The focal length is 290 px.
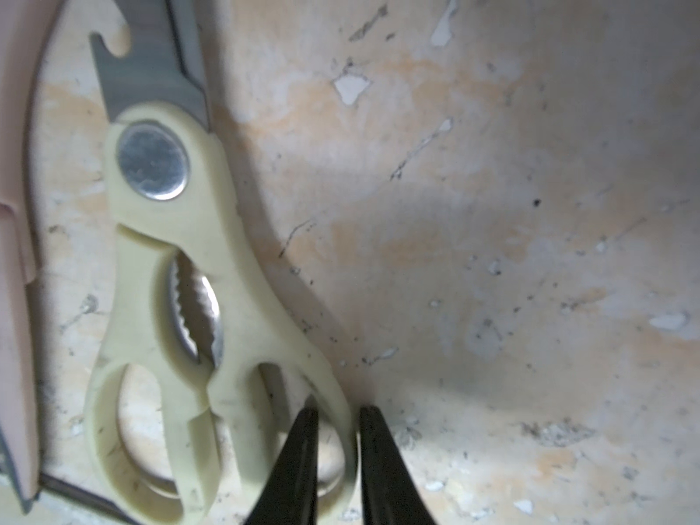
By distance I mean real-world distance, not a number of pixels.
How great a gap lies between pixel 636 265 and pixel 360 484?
10.1 cm

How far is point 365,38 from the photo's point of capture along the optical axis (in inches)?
2.58

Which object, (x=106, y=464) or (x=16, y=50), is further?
(x=106, y=464)

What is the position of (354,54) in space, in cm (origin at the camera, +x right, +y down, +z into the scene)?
(0.1, -4.4, 6.6)

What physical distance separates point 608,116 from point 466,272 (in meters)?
0.047

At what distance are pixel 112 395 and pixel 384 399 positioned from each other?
0.084 m

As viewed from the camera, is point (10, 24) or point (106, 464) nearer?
point (10, 24)

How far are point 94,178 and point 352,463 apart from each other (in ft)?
0.335

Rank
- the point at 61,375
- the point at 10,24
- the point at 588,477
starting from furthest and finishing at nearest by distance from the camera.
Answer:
the point at 588,477
the point at 61,375
the point at 10,24

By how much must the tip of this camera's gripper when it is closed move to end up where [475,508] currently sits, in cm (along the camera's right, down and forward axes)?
(4.8, 3.2, 1.1)

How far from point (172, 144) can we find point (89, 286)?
0.045 metres

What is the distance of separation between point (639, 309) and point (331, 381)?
0.295 feet

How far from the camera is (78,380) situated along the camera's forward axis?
8.5 cm

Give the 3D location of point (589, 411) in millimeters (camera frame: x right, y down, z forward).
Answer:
(75, 44, 98)

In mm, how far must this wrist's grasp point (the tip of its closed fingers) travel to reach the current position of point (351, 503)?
30

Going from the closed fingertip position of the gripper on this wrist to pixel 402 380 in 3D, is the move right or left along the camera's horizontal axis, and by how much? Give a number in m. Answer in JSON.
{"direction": "right", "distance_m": 0.020}

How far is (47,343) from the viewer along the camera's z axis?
3.20 inches

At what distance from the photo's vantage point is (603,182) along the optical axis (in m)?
0.078

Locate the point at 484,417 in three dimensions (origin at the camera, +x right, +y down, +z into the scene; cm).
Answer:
(4.2, 4.5, 9.6)

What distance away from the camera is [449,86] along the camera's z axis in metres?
0.070

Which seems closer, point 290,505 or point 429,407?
point 290,505

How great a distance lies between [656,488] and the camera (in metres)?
0.109

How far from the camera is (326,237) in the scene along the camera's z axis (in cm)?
7.8

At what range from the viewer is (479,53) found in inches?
2.67

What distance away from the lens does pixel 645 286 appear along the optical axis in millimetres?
87

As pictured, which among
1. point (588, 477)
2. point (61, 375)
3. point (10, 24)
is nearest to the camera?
point (10, 24)

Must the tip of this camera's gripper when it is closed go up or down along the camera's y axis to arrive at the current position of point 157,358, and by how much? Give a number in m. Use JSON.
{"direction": "up", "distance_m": 0.023}
